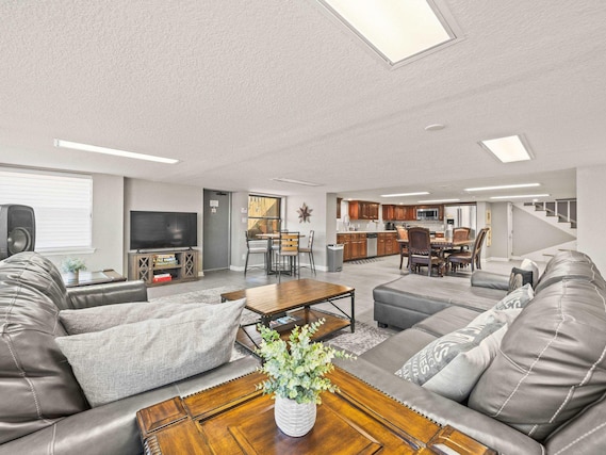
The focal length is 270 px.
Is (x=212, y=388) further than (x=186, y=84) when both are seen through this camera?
No

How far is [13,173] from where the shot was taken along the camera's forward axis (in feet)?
13.1

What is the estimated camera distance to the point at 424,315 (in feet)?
9.01

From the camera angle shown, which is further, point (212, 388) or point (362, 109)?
point (362, 109)

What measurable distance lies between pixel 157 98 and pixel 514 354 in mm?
2381

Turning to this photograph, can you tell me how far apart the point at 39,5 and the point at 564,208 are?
41.6ft

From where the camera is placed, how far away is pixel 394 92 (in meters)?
1.85

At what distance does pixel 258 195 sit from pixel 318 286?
4943 mm

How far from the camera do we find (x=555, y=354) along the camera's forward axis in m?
0.84

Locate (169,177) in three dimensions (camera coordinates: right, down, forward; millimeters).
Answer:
(-2512, -942, 5017)

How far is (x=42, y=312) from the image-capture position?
0.96 m

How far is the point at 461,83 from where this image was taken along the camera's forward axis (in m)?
1.74

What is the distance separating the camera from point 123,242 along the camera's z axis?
199 inches

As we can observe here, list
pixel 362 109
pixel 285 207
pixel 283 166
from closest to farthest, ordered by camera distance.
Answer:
pixel 362 109
pixel 283 166
pixel 285 207

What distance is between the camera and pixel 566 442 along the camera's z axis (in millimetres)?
747

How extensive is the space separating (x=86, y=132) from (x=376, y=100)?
2.66 m

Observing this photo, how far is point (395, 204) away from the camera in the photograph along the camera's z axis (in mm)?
11102

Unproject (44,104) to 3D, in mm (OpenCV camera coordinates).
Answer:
(-1923, -909, 1934)

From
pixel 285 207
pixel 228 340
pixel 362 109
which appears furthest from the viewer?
pixel 285 207

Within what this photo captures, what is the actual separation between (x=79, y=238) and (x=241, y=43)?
4.99 metres

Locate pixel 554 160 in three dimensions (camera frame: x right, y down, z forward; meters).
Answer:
(3.15, -0.85, 3.62)

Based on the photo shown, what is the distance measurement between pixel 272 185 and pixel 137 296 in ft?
13.4

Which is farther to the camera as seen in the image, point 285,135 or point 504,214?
point 504,214
